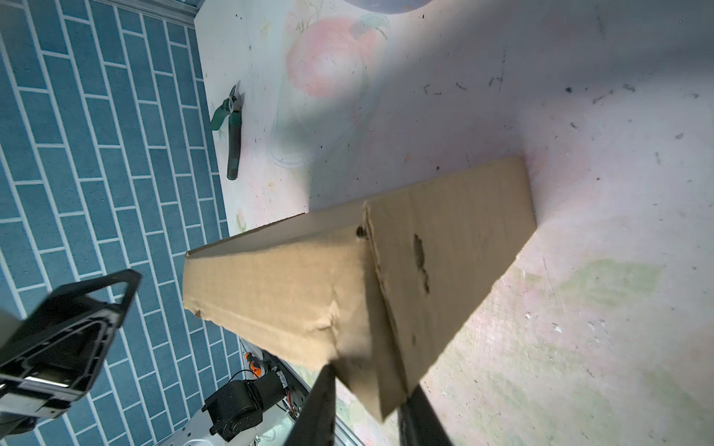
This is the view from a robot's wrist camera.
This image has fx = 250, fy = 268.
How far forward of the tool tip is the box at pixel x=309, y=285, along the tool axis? About 1 cm.
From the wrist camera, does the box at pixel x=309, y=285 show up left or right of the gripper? Left.
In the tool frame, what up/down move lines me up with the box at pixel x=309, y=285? Up: 3 cm.
